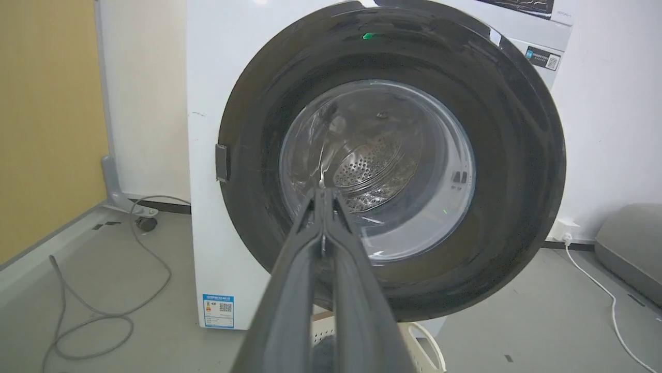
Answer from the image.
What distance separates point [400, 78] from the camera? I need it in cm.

Around 38.0cm.

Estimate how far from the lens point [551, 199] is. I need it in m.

Around 0.321m.

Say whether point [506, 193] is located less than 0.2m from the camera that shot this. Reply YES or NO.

NO.

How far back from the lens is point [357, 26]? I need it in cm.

Around 32.8cm.

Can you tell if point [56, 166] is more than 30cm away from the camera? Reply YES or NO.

YES.

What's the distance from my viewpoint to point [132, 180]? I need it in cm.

Around 101.5cm.

